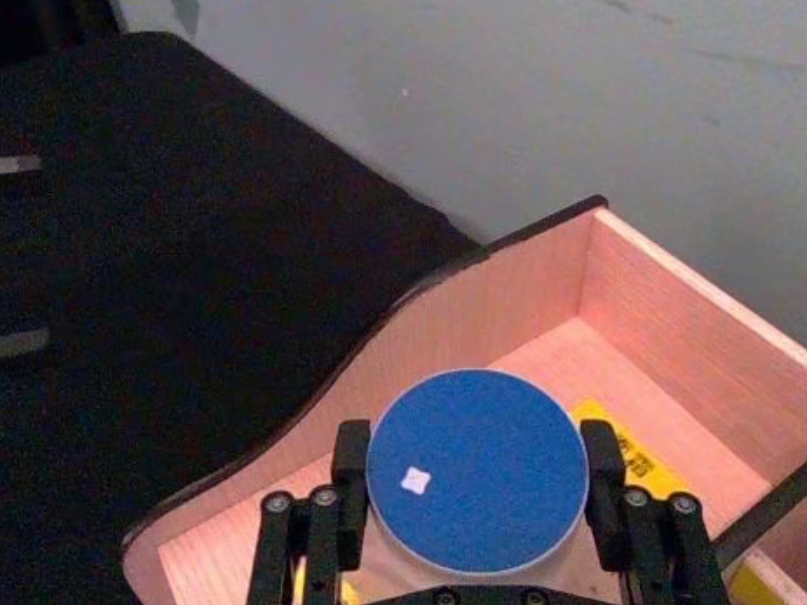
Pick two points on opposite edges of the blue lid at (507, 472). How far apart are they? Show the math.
Physical size ≈ 4.6 cm
Edge pixels: (366, 472), (586, 472)
Size in the image = 586 - 366 = 220 px
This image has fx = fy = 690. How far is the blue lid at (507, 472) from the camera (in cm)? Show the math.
Distance = focal length × physical size / size in the image = 690 × 4.6 / 220 = 14.4 cm
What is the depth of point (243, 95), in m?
0.608
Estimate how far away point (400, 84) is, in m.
0.445
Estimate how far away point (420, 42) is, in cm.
40.8
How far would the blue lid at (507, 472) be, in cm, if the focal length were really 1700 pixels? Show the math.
Distance = focal length × physical size / size in the image = 1700 × 4.6 / 220 = 35.5 cm
